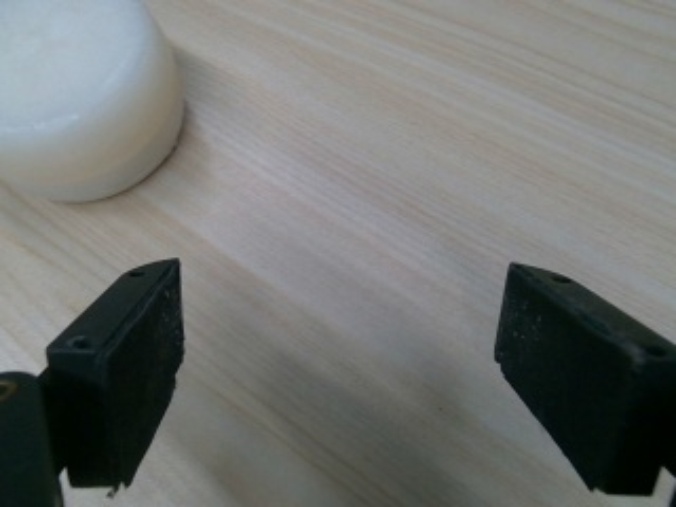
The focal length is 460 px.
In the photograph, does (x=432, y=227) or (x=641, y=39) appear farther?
(x=641, y=39)

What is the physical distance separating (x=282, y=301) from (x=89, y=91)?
2.99 inches

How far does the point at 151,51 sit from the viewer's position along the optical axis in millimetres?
122

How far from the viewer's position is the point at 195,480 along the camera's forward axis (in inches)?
4.45

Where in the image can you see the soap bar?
[60, 96]

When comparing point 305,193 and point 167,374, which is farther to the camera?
point 305,193

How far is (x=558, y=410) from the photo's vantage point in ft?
0.268

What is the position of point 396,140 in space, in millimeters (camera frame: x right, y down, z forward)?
(18, -37, 152)

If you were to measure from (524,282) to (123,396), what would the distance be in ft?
0.240

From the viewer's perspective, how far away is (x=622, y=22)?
0.173 m

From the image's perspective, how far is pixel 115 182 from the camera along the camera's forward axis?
0.425ft

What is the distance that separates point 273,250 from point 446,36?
3.99 inches

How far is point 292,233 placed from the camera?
13.9 centimetres

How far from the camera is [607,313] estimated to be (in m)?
0.077

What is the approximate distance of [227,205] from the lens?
14.1 centimetres

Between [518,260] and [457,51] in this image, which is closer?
[518,260]

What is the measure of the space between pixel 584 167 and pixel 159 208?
133mm

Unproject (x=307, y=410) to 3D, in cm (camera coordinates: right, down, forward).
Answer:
(-0.8, 4.1, 12.0)
